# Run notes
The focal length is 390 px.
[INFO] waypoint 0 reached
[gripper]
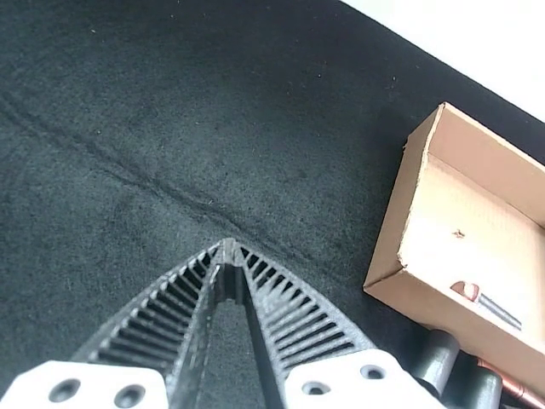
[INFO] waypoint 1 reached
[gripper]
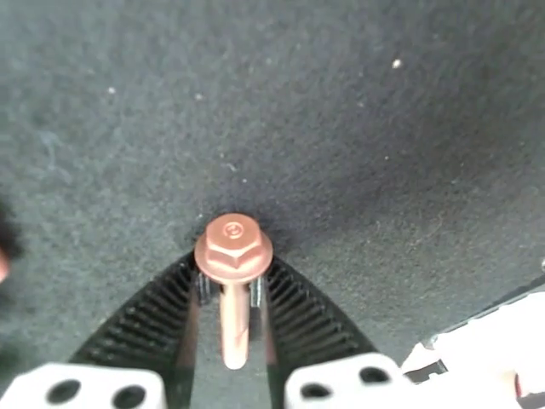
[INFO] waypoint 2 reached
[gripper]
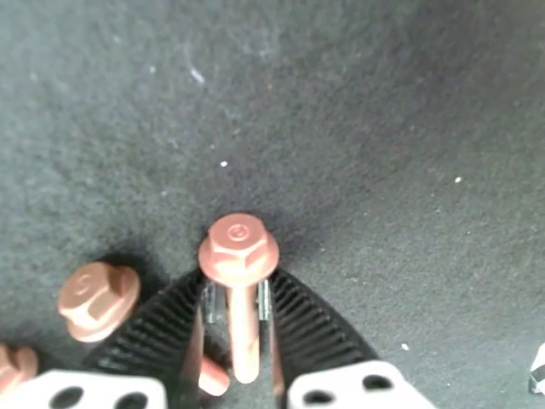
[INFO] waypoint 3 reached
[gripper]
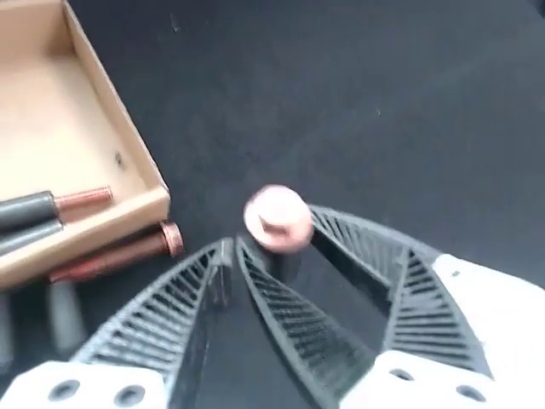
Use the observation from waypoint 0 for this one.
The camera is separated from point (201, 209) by 21.3 cm.
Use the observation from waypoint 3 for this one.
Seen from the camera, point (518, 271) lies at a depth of 31.1 cm.
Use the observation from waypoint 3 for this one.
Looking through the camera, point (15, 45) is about 25.4 cm away.
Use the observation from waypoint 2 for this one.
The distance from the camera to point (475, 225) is 15.3 cm.
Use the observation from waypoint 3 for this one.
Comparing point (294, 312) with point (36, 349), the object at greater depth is point (36, 349).
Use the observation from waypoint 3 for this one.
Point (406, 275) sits 11.5 cm from the camera.
